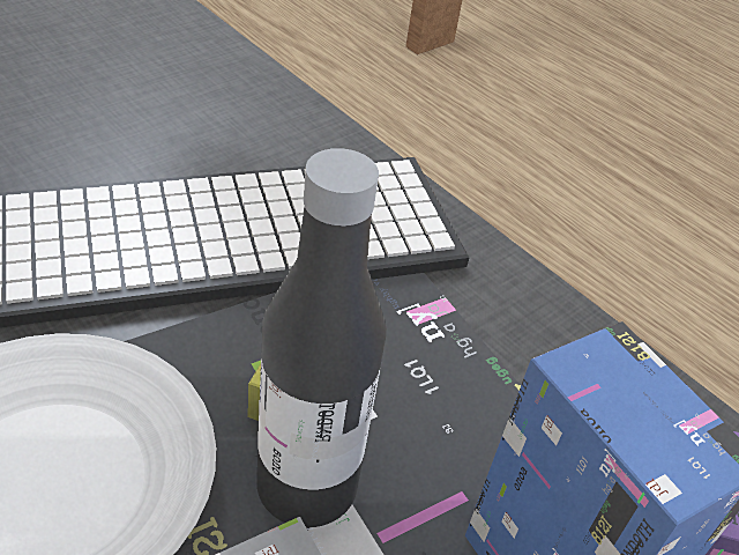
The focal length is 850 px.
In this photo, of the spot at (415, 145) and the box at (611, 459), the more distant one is the spot at (415, 145).
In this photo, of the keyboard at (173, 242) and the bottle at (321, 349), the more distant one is the keyboard.
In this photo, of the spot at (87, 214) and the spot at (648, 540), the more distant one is the spot at (87, 214).
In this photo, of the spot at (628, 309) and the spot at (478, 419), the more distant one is the spot at (628, 309).
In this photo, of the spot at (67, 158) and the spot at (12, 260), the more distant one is the spot at (67, 158).
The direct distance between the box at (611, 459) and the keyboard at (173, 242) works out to 37.9 cm.
